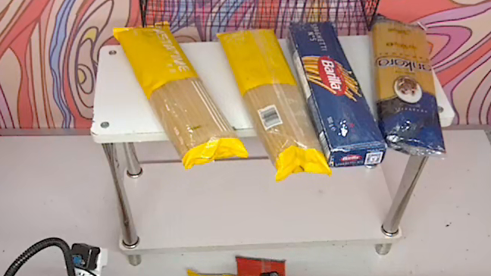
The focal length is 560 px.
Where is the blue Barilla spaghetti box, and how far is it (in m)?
(353, 140), 0.693 m
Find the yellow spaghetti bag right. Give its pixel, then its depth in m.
(279, 114), 0.724 m
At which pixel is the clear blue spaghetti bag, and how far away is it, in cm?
(406, 97), 75.5 cm
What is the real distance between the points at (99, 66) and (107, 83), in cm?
3.6
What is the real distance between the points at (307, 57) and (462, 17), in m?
0.462
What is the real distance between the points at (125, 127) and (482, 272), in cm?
70.6
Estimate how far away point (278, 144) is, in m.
0.694
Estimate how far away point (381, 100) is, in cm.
76.5
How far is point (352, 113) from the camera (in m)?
0.746
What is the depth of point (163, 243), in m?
0.974
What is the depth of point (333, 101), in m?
0.747
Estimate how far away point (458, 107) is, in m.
1.250
